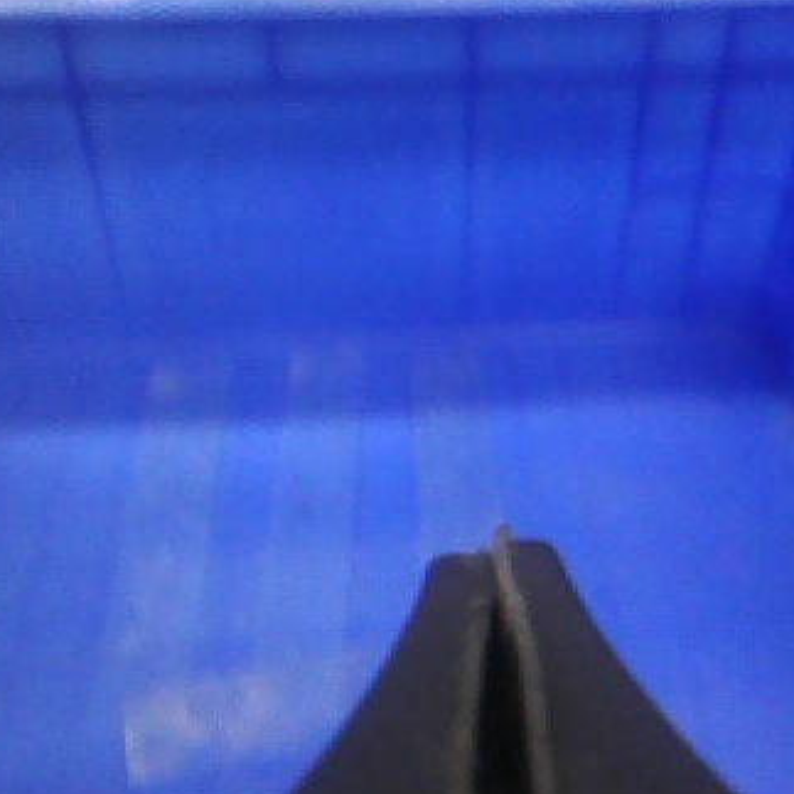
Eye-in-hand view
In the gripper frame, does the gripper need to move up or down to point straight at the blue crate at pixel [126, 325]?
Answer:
down
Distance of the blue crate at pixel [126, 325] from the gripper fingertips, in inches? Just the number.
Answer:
15.5
